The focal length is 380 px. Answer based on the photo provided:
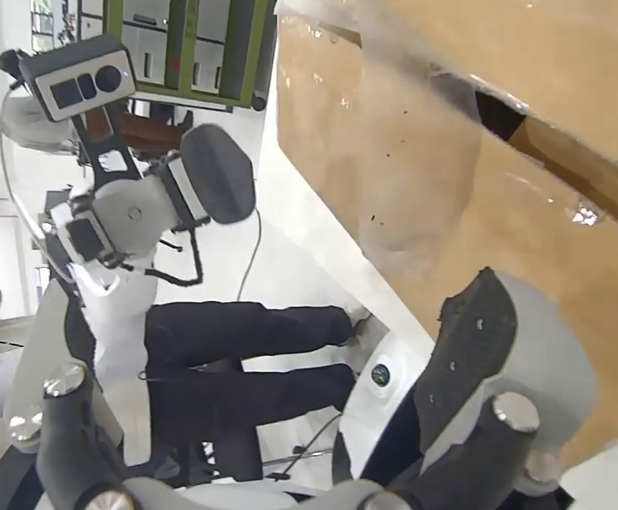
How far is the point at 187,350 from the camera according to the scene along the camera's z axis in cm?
94.5

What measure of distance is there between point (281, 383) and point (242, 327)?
0.189 m

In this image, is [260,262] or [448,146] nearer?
[448,146]

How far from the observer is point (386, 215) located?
0.777 feet

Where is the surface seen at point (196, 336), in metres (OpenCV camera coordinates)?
(-0.313, 0.220, 0.964)

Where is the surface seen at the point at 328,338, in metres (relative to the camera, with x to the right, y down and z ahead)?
(0.043, 0.267, 1.200)

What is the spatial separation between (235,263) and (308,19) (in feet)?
6.648

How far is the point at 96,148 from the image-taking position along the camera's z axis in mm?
277

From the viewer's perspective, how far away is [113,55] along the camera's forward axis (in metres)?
0.231

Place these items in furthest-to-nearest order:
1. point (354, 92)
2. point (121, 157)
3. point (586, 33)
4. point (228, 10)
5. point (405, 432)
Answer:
point (228, 10) > point (405, 432) > point (121, 157) > point (354, 92) > point (586, 33)

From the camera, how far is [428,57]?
7.22 inches

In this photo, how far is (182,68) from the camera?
1571 millimetres

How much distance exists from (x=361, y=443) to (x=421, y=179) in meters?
0.807

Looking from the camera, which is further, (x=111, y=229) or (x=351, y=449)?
(x=351, y=449)

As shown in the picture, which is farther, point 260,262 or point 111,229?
point 260,262

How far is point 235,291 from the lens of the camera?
2207mm

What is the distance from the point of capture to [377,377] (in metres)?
0.818

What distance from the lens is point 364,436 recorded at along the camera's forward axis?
856 mm

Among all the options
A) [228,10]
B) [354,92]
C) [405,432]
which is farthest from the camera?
[228,10]

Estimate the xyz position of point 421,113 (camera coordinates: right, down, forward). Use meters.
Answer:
(0.054, -0.070, 0.195)

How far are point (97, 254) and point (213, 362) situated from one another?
2.830 ft

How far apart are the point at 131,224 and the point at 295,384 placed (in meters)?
0.896

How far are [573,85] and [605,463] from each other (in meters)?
0.306
